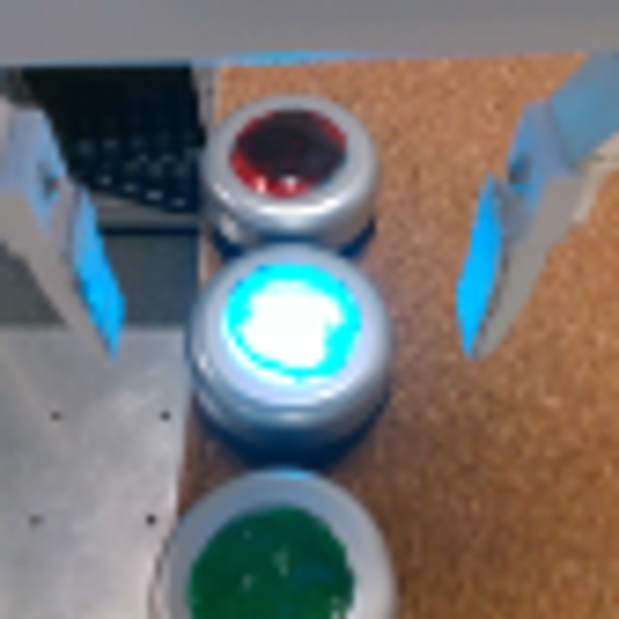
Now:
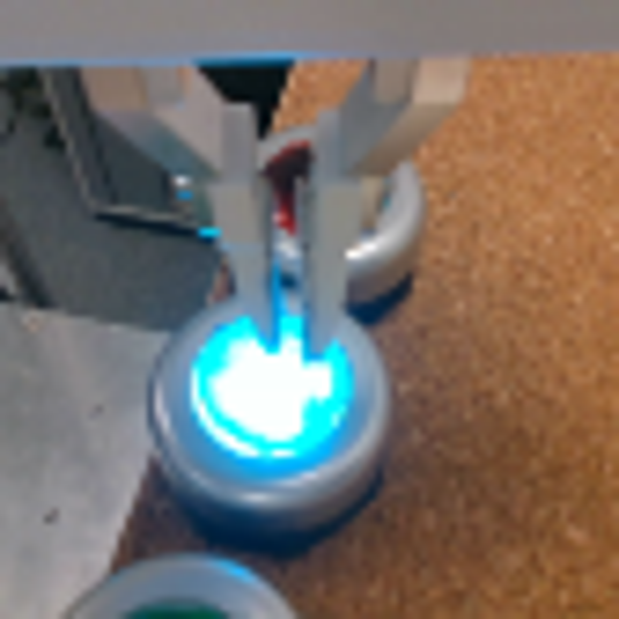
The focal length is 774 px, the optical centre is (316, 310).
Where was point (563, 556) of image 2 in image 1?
[544, 420]
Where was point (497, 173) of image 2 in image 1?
[424, 117]
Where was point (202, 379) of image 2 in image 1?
[233, 328]
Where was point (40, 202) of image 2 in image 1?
out of view
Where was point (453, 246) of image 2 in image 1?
[401, 186]
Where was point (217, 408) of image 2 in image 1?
[251, 349]
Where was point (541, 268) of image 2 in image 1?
[479, 192]
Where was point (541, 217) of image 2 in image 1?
[469, 149]
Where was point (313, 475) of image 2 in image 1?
[341, 389]
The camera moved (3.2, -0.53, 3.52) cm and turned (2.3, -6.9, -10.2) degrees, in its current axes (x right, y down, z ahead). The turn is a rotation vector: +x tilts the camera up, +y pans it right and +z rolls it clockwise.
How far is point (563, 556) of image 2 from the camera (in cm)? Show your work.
Match in image 1: (544, 420)
Lens distortion: small
Without the rotation = (544, 420) rotated by (-2.3, 6.9, 10.2) degrees = (624, 506)
Disparity in x = 624 − 563 = 61 px
Pixels from centre = 624 − 316 = 308 px
Depth = (focal length × move right − pixels from centre × move ahead) ÷ disparity = (774 × 3.2 − 308 × 3.52) ÷ 61 = (2476.8 − 1084.16) ÷ 61 = 1392.64 ÷ 61 = 22.8 cm
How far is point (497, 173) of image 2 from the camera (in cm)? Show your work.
Match in image 1: (424, 117)
Lens distortion: small
Without the rotation = (424, 117) rotated by (-2.3, 6.9, 10.2) degrees = (550, 176)
Disparity in x = 550 − 497 = 53 px
Pixels from centre = 550 − 316 = 234 px
Depth = (focal length × move right − pixels from centre × move ahead) ÷ disparity = (774 × 3.2 − 234 × 3.52) ÷ 53 = (2476.8 − 823.68) ÷ 53 = 1653.12 ÷ 53 = 31.2 cm
